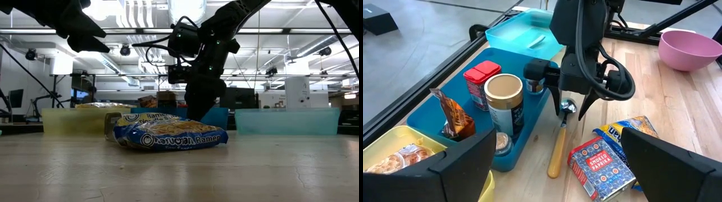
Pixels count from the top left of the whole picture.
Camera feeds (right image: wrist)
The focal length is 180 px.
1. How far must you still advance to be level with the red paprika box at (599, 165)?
Along the tool axis, the red paprika box at (599, 165) sits beyond the tool tip by 123 mm.
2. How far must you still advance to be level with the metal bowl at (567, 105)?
Along the tool axis, the metal bowl at (567, 105) sits beyond the tool tip by 282 mm.
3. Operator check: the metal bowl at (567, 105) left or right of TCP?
To grasp the metal bowl at (567, 105), the jaws have to slide right.
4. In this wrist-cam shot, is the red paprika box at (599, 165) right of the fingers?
yes
